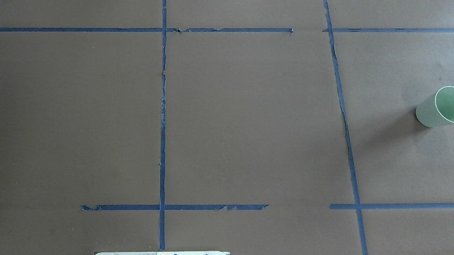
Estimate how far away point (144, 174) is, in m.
0.780
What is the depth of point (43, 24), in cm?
90.1
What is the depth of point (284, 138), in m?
0.811
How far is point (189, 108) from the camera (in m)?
0.831
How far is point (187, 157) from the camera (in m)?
0.793
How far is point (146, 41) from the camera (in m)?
0.891
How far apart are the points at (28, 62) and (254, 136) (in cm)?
54.2
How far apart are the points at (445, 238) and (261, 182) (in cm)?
37.2
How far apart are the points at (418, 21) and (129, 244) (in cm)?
84.9
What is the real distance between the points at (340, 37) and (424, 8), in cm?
23.8
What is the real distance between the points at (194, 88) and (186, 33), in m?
0.141
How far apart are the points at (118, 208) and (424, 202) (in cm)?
62.8
